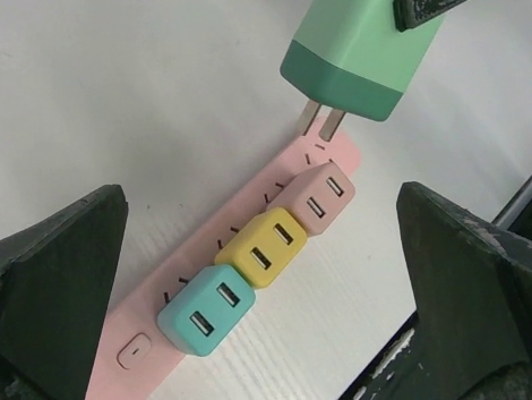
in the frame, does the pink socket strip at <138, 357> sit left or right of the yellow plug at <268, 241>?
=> Left.
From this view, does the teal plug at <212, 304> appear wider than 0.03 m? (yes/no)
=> Yes.
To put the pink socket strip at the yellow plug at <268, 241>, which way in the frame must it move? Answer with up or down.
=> Up.
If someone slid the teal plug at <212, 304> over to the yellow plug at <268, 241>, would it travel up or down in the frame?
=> Up.
